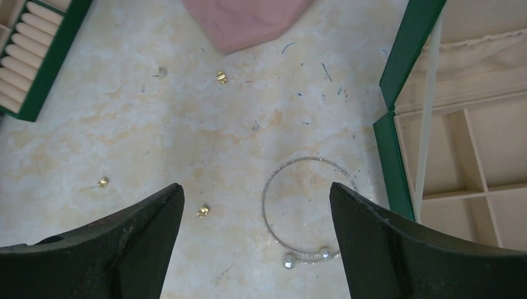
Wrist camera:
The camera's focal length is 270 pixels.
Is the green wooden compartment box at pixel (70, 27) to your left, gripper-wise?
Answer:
Yes
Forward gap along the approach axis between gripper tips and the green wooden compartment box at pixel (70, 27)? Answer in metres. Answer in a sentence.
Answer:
The approach depth from the fingertips to the green wooden compartment box at pixel (70, 27) is about 0.272 m.
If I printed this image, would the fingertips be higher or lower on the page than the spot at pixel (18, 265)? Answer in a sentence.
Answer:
The fingertips are higher in the image.
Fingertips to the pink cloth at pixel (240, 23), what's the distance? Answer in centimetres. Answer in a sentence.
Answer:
From the end effector fingertips to the pink cloth at pixel (240, 23) it is 23.4 cm.
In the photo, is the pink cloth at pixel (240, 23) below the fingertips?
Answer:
No.
